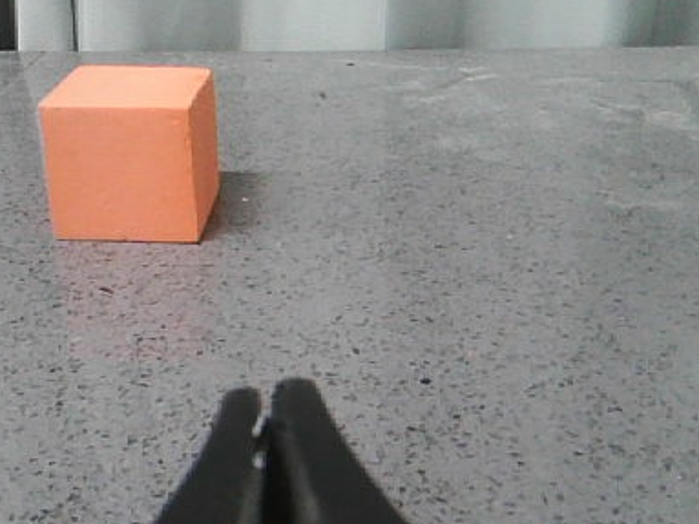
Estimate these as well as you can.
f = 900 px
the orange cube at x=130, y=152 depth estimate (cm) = 35.0
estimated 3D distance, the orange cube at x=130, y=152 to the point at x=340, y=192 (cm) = 10.9
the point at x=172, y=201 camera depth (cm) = 36.0
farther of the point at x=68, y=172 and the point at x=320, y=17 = point at x=320, y=17
